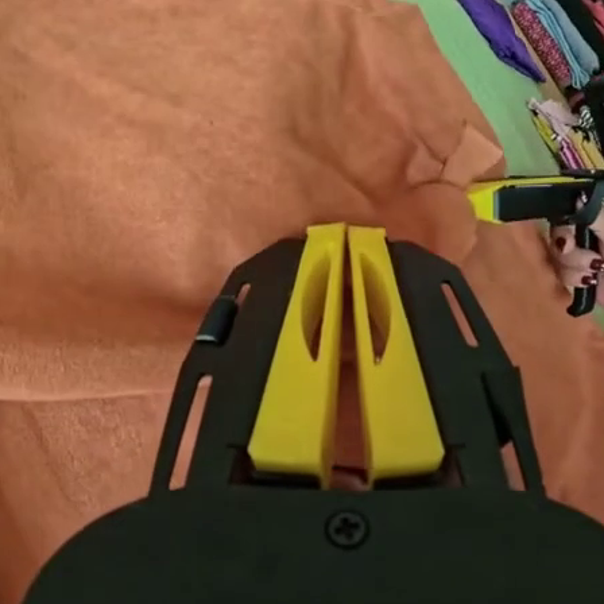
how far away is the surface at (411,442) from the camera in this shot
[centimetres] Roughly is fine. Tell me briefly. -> Somewhere near 7 centimetres.
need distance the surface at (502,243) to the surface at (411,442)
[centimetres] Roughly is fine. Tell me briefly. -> Just about 40 centimetres.
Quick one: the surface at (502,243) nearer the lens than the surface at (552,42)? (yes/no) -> yes
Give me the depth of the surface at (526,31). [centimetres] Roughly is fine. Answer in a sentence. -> That's 110 centimetres.
